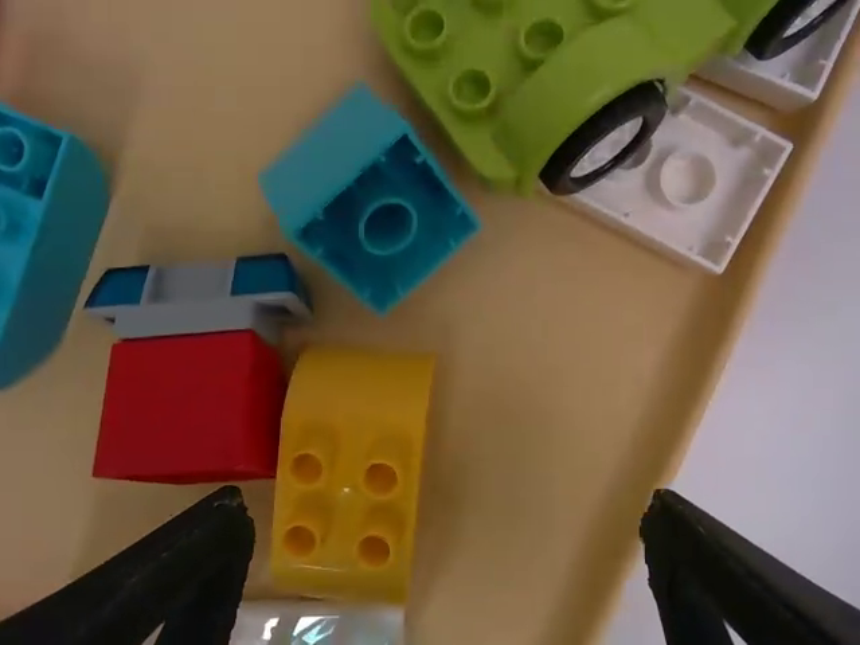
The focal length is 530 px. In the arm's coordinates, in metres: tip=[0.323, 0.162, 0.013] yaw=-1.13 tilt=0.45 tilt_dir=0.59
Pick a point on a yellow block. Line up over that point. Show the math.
Yellow block: at (352, 499)
Going straight down, the gripper lands at: (455, 460)
Error right in the picture: about -0.021 m
Error up in the picture: about -0.003 m
Picture right, in the arm's axes = (cos(yaw), sin(yaw)) = (cos(-1.13), sin(-1.13)) = (0.427, -0.904)
Picture up, in the arm's axes = (-sin(yaw), cos(yaw)) = (0.904, 0.427)
Move = error right * picture right + error up * picture up = -0.021 * (0.427, -0.904) + (-0.003) * (0.904, 0.427) = (-0.012, 0.018) m
New position = tip + move = (0.323, 0.162) + (-0.012, 0.018) = (0.311, 0.180) m
Length of the move = sqrt((-0.012)^2 + 0.018^2) = 0.022 m
Already lined up (within 0.02 m)? 0.022 >= 0.02, so no
